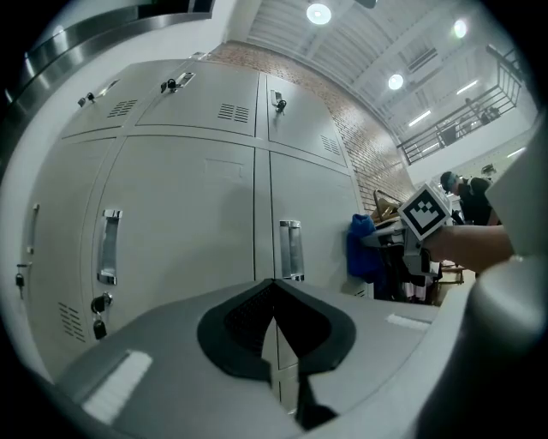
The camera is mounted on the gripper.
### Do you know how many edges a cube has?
A cube has 12 edges.

### From where the camera sits, does pixel (x=192, y=274) lie nearer than pixel (x=297, y=231)? (Y/N)
Y

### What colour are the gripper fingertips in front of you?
Black

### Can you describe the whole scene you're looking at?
A bank of pale metal lockers with handles, vents and hanging keys fills much of the view, with a gripper in the foreground. To the right, someone's arm is visible near a cube with a black-and-white marker, and another person in dark clothing is in the background. Behind them are a brick wall and a high ceiling with bright lights.

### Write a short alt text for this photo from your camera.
Fisheye view from a gripper facing pale metal lockers in a bright room with a brick wall.

### Could you tell me how far apart the spot at (x=360, y=248) and pixel (x=372, y=126) really are?
About 382.3 centimetres

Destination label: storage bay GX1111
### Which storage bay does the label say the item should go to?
The label says it should go to storage bay GX1111.

### Which of the spot at (x=360, y=248) and pixel (x=166, y=208) is at the greater distance from the camera?
The spot at (x=360, y=248)

